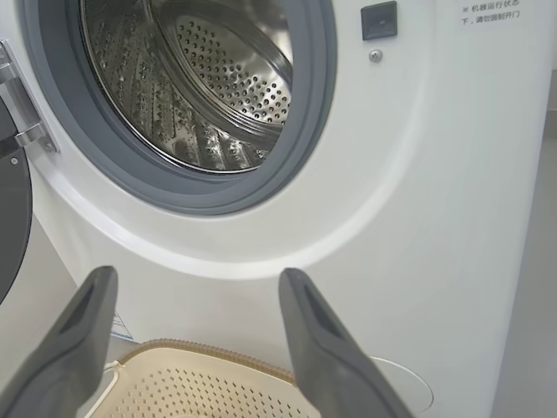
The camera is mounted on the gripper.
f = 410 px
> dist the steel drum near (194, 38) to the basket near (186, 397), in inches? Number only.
23.2
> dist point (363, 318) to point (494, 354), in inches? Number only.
4.4
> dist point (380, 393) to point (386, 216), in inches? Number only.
11.7
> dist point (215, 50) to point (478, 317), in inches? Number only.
22.5
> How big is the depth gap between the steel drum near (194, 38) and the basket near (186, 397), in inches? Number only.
7.0
